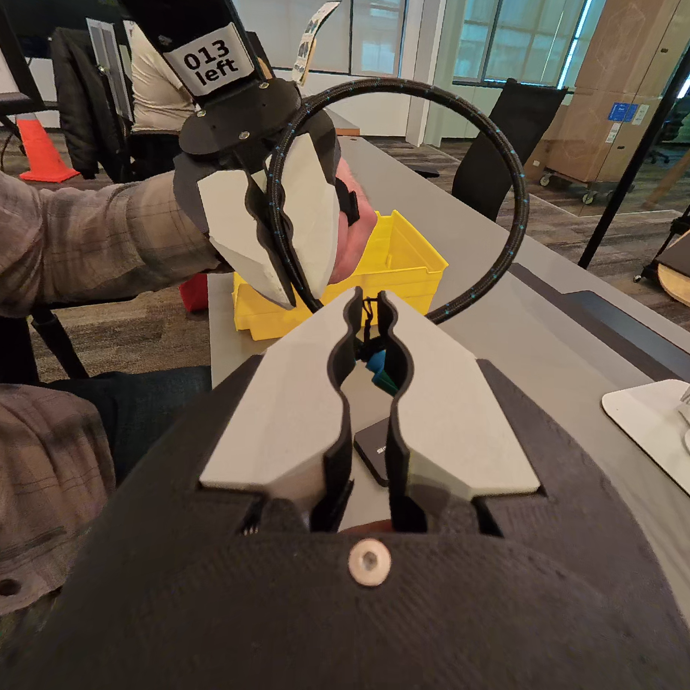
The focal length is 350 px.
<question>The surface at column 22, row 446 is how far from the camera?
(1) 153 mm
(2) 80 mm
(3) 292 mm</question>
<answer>3</answer>
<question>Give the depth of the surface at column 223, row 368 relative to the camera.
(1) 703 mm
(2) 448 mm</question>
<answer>2</answer>
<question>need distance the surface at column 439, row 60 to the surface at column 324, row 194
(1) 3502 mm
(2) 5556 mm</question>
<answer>2</answer>
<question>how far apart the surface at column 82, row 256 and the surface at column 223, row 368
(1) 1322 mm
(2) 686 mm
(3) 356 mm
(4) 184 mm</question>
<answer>4</answer>
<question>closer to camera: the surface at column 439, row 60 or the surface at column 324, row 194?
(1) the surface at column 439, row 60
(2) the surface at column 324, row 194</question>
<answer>2</answer>
